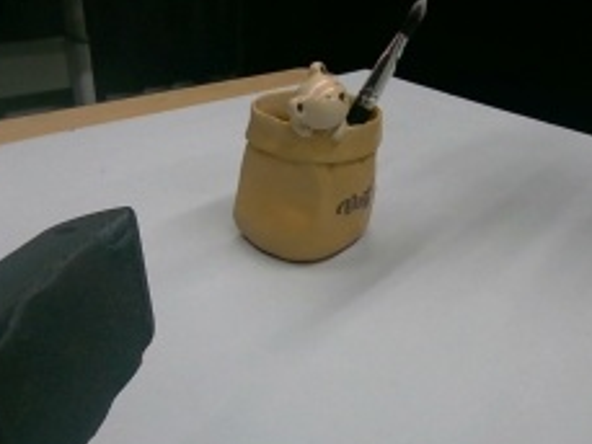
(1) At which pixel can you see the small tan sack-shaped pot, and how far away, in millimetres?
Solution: [308, 181], 300 millimeters
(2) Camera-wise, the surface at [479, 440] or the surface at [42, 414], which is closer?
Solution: Looking at the surface at [479, 440] and the surface at [42, 414], the camera sits closer to the surface at [42, 414].
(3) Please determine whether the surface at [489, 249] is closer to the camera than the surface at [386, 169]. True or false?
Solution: True
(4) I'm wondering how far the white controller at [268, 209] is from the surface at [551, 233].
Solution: I don't see a white controller.
